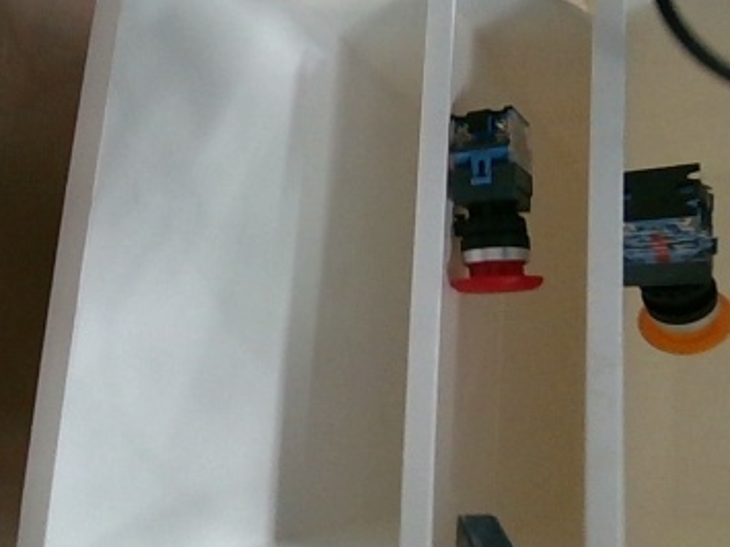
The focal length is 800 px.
distance from the red button at column 490, row 237 to the orange button at column 681, row 278 (centimeters)	7.4
real distance the spot at column 68, row 346 to the spot at column 424, row 144 (centimeters)	16.6
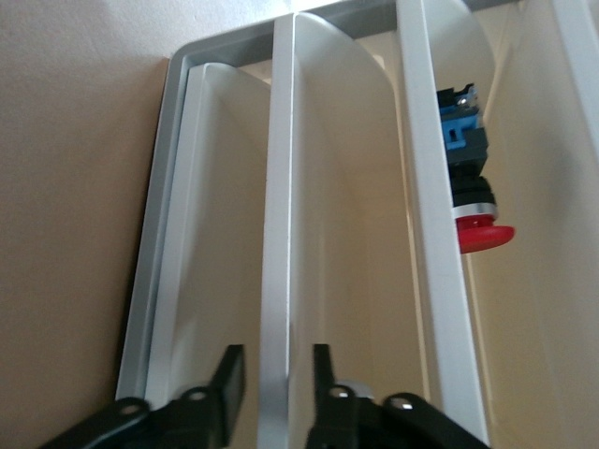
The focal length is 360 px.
distance from the spot at column 446, row 257 to the red-capped button at column 476, row 219 (centimeters)	4.8
real distance the spot at column 239, row 308 to the spot at column 236, row 195 (centimeters)	7.4
